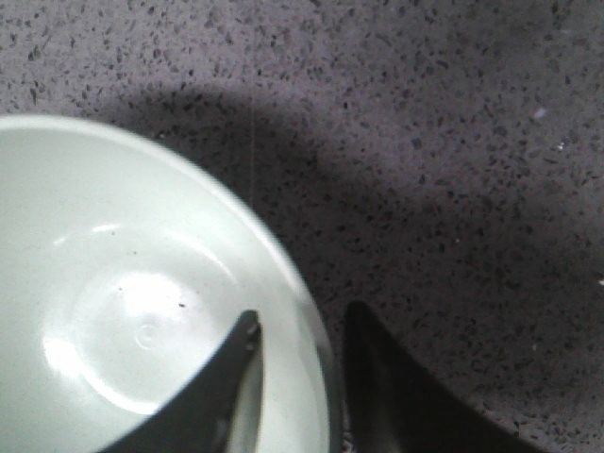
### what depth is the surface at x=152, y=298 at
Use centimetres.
15.6 centimetres

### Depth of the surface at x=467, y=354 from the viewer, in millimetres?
149 millimetres

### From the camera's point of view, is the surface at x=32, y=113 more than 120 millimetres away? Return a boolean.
True

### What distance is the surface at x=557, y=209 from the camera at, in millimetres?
143 millimetres

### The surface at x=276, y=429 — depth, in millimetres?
146 millimetres

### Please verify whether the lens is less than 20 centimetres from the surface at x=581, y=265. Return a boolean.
True

